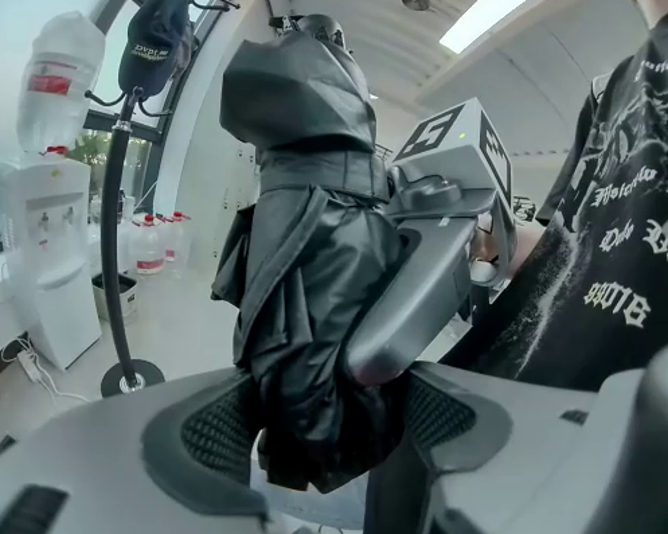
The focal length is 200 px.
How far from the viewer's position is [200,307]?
121.1 cm

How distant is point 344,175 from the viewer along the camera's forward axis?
9.6cm

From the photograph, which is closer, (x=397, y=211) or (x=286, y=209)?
(x=286, y=209)

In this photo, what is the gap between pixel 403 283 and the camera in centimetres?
9.8

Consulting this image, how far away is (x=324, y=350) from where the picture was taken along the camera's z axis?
8.7 cm

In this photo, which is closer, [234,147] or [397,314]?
[397,314]

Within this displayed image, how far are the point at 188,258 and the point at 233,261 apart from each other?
5.880 feet

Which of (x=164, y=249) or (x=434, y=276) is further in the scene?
(x=164, y=249)

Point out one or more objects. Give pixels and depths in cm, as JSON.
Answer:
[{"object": "umbrella", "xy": [303, 287], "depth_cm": 8.9}]

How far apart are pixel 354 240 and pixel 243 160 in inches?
75.41

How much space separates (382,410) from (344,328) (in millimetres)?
47

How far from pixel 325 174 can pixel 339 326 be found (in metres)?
0.073

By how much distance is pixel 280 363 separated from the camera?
0.087 metres

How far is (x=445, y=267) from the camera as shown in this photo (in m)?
0.099

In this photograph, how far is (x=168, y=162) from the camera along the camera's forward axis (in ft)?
4.185

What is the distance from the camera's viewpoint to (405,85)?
7.309ft

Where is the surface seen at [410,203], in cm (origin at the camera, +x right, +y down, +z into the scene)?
(5.4, -4.5, 13.5)

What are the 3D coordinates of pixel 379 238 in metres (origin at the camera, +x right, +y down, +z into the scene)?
(0.023, -0.014, 0.100)
